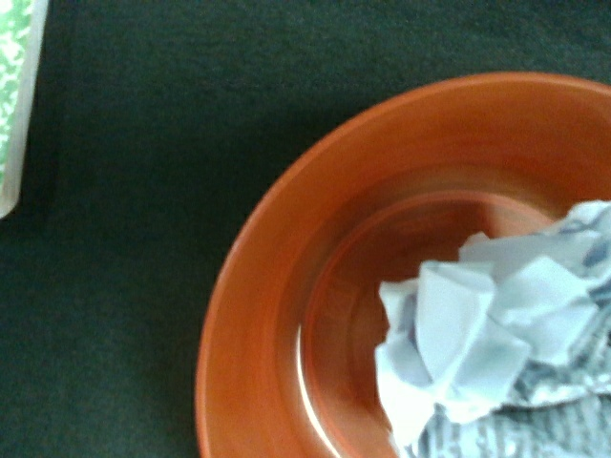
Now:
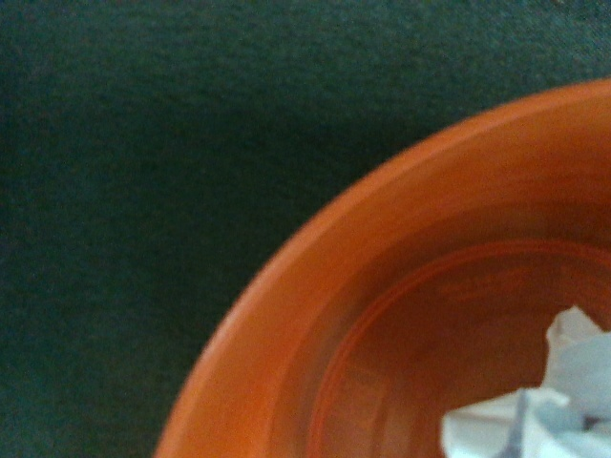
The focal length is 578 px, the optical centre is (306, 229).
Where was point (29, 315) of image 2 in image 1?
[106, 245]
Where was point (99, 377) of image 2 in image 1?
[157, 287]
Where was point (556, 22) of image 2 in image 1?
[473, 38]
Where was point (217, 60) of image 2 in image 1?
[237, 66]
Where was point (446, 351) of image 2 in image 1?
[397, 266]
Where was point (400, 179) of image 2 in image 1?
[354, 135]
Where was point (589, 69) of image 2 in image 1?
[495, 70]
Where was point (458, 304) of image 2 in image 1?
[406, 234]
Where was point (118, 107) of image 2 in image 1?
[168, 99]
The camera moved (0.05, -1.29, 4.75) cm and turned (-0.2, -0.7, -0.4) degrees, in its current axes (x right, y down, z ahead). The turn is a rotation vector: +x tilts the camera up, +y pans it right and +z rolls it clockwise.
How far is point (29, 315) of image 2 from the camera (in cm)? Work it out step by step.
In image 1: (106, 245)
Lens distortion: small
Corrected for the turn = (106, 245) rotated by (0.2, 0.7, 0.4) degrees = (114, 242)
Parallax in x = 114 - 29 = 85 px
Pixels from centre = 114 - 306 = -192 px
Depth = (focal length * move right - pixels from centre * move ahead) / parallax = (578 * 0.05 - (-192) * 4.75) / 85 = (28.9 - (-912)) / 85 = 940.9 / 85 = 11.1 cm
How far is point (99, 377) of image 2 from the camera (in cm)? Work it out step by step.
In image 1: (157, 287)
Lens distortion: small
Corrected for the turn = (157, 287) rotated by (0.2, 0.7, 0.4) degrees = (164, 284)
Parallax in y = 284 - 377 = -93 px
Pixels from centre = 284 - 229 = 55 px
Depth = (focal length * move down - pixels from centre * move ahead) / parallax = (578 * (-1.29) - 55 * 4.75) / (-93) = (-745.62 - 261.25) / (-93) = -1006.87 / (-93) = 10.8 cm
